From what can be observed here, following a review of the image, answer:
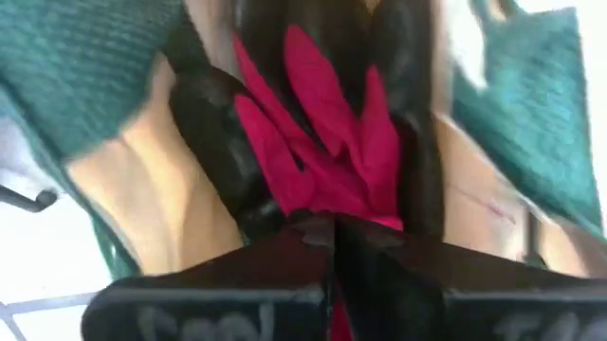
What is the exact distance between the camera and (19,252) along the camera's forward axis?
46.65 inches

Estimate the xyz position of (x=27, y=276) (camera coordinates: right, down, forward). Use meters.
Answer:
(-1.113, 0.418, 1.228)

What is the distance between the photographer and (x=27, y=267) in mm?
1211

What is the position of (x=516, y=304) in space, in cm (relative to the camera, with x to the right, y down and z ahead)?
(2.8, 1.7, 4.0)

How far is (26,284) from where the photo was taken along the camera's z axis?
4.082ft

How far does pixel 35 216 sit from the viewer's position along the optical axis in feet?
3.681

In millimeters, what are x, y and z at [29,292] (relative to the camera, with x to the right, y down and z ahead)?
(-1129, 494, 1258)

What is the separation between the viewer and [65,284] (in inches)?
48.70

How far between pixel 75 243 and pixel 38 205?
7.55 inches

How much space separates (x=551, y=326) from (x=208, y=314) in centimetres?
4.5

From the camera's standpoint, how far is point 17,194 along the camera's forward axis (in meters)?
1.066

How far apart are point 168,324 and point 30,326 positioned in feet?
5.902

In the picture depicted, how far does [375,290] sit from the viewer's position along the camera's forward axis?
68mm

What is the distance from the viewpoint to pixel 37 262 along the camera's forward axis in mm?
1202

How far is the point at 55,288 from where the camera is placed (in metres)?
1.247
